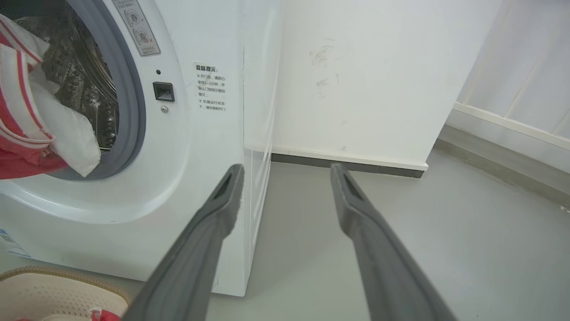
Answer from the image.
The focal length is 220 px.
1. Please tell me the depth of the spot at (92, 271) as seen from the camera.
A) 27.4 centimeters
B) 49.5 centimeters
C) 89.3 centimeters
B
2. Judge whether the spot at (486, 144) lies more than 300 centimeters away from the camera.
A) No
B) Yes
A
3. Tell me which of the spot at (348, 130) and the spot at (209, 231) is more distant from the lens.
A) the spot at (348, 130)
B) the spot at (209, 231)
A
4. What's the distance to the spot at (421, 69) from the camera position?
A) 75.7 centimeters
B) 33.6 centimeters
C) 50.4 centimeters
A
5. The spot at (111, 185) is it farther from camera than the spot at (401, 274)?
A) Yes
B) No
A
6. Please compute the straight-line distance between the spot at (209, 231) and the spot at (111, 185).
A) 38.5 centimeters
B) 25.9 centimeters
A
